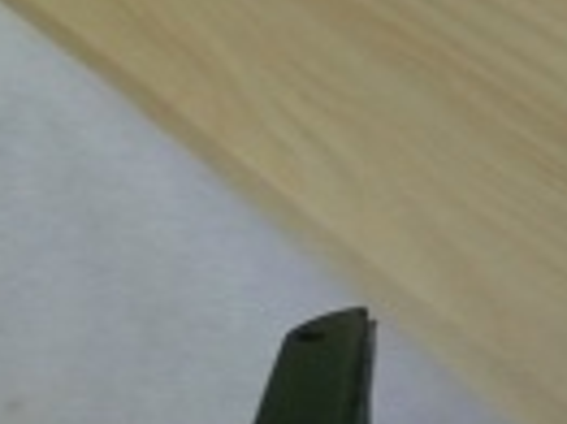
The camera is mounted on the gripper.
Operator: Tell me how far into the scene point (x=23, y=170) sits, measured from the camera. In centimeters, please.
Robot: 20.1 cm
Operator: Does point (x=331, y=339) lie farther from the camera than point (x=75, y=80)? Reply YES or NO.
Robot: NO
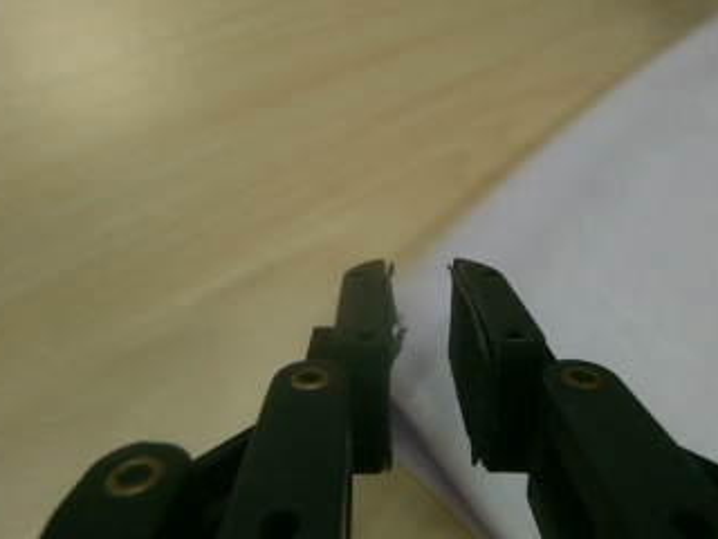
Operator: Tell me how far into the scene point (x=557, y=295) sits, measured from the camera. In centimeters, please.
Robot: 17.7 cm
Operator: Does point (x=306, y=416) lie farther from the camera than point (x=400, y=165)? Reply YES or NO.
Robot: NO
